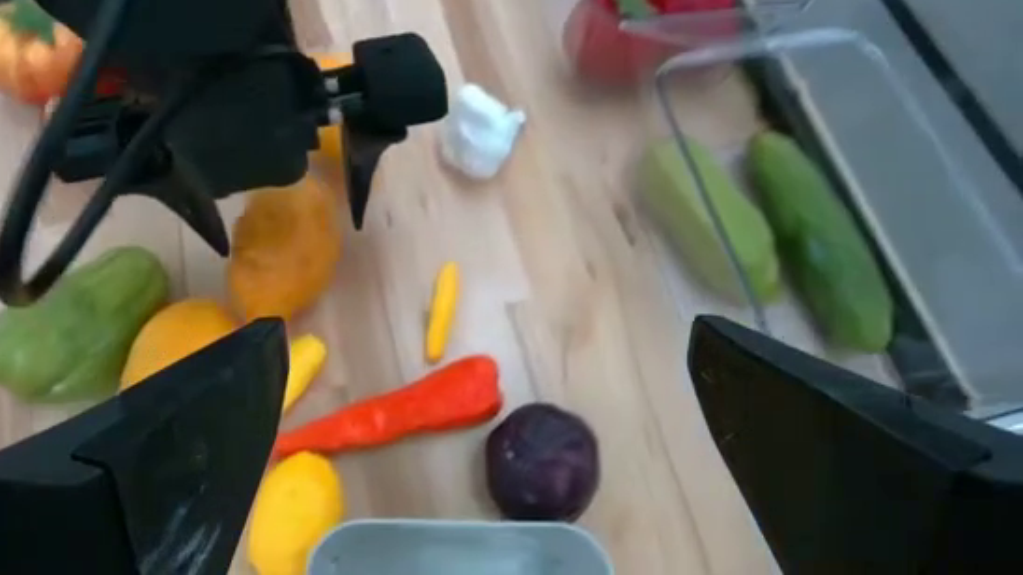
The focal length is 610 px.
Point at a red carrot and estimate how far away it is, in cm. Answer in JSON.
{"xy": [452, 398], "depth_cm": 34.1}
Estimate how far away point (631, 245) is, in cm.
42.5
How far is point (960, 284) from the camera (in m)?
0.413
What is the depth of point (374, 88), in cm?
28.2
